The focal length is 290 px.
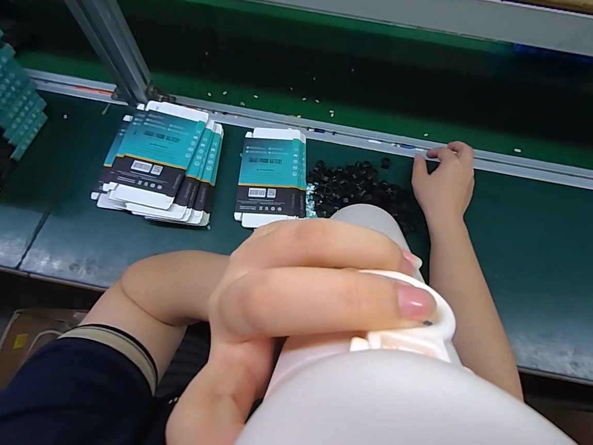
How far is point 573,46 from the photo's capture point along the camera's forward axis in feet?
1.784

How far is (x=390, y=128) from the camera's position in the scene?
520mm

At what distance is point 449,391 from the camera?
2.25 inches

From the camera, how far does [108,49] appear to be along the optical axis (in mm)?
400

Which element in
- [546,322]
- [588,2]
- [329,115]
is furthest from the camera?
[329,115]

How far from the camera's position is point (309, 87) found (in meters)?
0.537

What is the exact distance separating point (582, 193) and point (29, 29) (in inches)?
40.21

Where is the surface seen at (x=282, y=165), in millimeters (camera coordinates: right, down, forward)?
(-22, -88, 452)

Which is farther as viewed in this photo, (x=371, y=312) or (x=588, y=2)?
(x=588, y=2)

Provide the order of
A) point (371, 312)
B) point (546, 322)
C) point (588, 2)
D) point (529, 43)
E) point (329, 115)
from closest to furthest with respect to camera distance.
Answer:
point (371, 312)
point (588, 2)
point (546, 322)
point (329, 115)
point (529, 43)

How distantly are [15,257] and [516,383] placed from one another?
2.070 ft

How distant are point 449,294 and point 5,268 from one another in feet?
1.902

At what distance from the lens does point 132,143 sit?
16.65 inches

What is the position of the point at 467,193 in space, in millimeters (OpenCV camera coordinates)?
(237, -40, 404)

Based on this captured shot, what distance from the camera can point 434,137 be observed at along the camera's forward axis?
0.507 meters

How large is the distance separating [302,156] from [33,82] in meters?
0.424

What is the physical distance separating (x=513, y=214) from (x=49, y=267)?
670 mm

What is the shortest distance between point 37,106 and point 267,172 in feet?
1.234

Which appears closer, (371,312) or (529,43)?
(371,312)

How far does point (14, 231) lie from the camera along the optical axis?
0.405 meters

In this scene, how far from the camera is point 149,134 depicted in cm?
43.1

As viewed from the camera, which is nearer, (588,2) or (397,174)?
(588,2)

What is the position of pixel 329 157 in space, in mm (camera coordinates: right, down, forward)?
(55, -107, 480)
